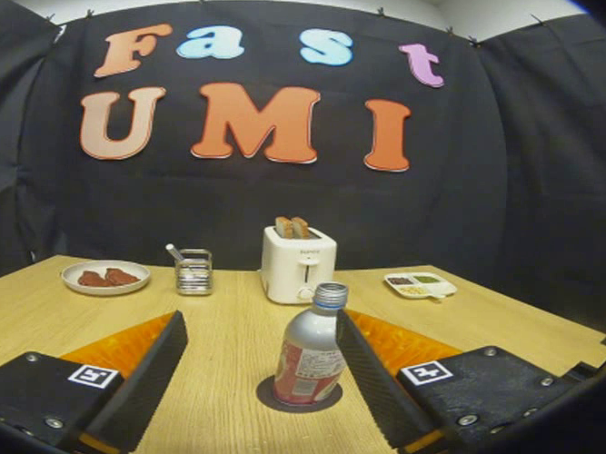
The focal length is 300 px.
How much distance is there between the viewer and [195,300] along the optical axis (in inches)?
20.93

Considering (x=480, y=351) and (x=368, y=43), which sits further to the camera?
(x=368, y=43)

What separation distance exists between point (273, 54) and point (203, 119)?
29.4 centimetres

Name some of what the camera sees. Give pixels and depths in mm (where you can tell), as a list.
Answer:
- small glass container [193, 271]
- plate [106, 279]
- toaster [297, 264]: 540 mm
- small tray [420, 285]
- dark round coaster [269, 399]
- bottle [309, 351]

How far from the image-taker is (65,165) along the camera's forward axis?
654 millimetres

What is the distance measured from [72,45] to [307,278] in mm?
1051

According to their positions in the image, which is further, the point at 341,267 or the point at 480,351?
the point at 341,267

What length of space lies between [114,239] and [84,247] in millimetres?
119

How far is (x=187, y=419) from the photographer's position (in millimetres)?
223

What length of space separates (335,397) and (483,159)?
3.144 feet

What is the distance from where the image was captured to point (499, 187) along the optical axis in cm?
90.8

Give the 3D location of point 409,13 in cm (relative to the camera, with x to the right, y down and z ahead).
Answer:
(45.2, -88.2, 76.7)

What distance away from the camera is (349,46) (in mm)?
727

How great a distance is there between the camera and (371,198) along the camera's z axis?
83.1cm

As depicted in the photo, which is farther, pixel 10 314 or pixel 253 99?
pixel 253 99

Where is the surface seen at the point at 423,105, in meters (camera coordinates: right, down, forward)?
(0.391, -0.415, 0.797)

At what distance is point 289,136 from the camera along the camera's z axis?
75.6 centimetres

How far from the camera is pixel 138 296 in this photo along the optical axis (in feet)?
1.67
